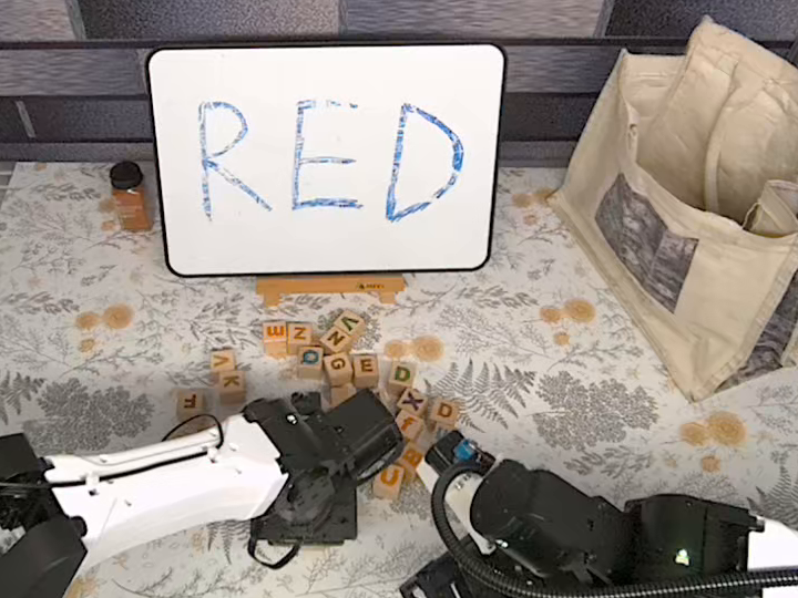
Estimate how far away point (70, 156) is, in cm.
126.8
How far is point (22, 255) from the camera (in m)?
1.131
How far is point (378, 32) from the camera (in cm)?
109.6
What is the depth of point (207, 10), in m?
1.075
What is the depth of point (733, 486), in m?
0.914
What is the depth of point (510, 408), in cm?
98.0
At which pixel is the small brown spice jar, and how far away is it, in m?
(131, 198), 1.101 m
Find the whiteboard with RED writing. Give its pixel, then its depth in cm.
(272, 160), 97.9 cm
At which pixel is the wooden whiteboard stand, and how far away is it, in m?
(272, 287), 1.058 m
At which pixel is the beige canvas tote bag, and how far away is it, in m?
(697, 185), 1.054 m
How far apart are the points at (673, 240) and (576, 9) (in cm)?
36.8
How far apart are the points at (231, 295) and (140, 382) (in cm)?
17.0
